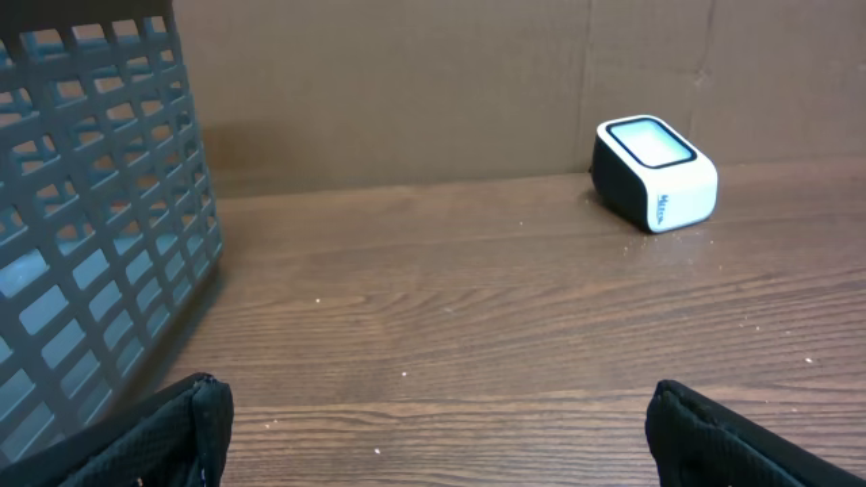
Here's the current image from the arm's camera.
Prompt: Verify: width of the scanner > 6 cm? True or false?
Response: true

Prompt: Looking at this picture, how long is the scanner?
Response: 14.8 cm

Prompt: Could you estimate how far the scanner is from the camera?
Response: 43.6 cm

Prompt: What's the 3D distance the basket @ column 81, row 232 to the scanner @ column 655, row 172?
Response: 46.7 cm

